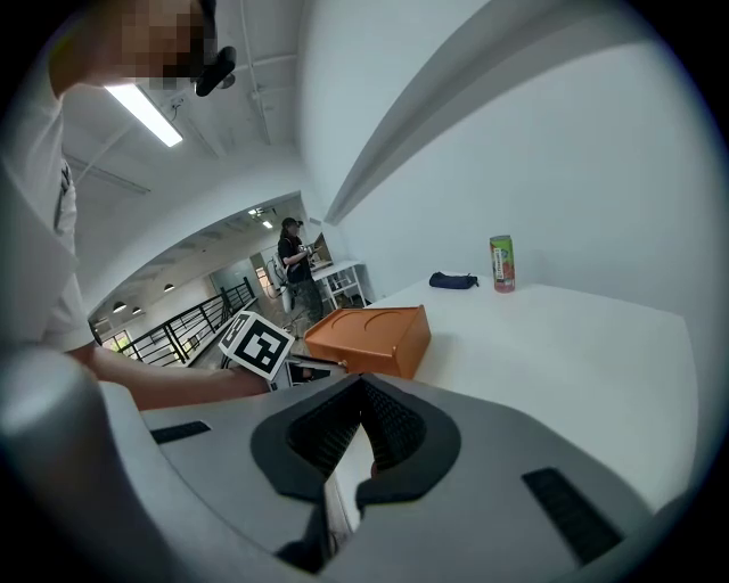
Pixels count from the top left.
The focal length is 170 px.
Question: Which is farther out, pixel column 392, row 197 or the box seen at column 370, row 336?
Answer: Pixel column 392, row 197.

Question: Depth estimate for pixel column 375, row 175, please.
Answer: Approx. 111 cm.

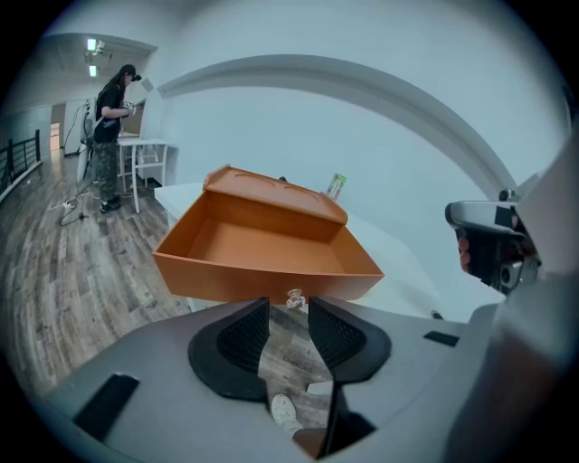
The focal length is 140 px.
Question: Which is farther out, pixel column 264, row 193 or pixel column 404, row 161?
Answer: Pixel column 404, row 161.

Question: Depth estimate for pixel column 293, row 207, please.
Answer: Approx. 20 cm.

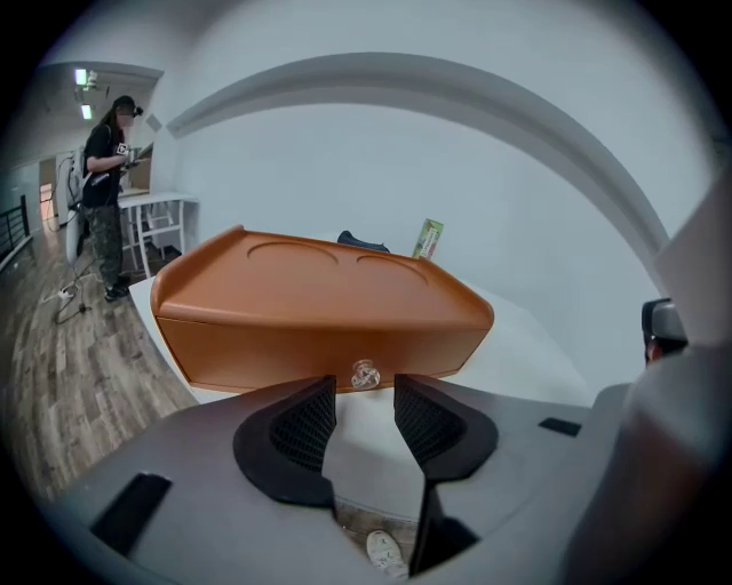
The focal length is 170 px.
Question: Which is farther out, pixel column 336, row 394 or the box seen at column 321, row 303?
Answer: Pixel column 336, row 394.

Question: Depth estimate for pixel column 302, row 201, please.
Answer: Approx. 76 cm.

